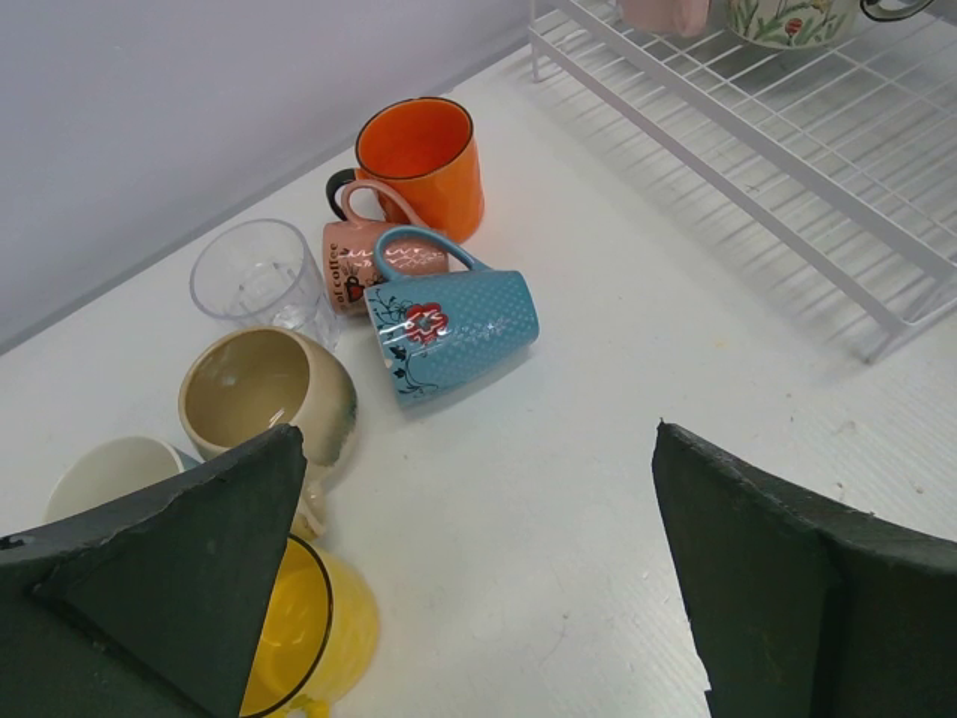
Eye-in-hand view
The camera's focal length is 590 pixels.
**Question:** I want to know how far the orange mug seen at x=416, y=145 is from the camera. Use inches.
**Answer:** Approximately 18.6 inches

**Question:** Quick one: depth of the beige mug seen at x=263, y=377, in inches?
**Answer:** Approximately 15.6 inches

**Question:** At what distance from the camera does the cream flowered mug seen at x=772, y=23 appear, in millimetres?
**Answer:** Approximately 450 millimetres

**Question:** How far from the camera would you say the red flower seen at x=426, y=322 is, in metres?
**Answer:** Approximately 0.360 metres

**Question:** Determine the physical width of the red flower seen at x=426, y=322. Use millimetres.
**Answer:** Approximately 25 millimetres

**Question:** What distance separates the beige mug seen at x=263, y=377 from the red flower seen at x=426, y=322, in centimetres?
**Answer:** Approximately 12.4 centimetres

